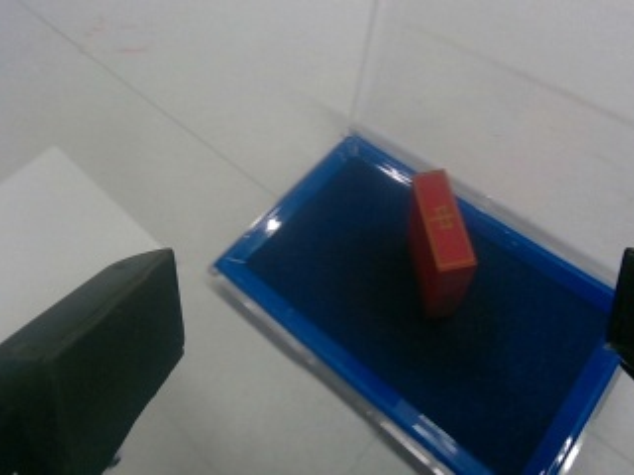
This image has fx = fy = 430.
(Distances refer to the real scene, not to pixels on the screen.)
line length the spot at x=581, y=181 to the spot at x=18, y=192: 10.5 inches
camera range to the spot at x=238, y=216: 7.8 inches
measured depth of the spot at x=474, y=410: 5.2 inches
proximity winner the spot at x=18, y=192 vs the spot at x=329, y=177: the spot at x=329, y=177
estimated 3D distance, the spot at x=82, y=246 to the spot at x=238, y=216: 2.8 inches
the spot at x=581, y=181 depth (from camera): 7.1 inches
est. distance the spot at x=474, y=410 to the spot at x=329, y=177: 4.1 inches
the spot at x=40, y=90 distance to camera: 10.2 inches
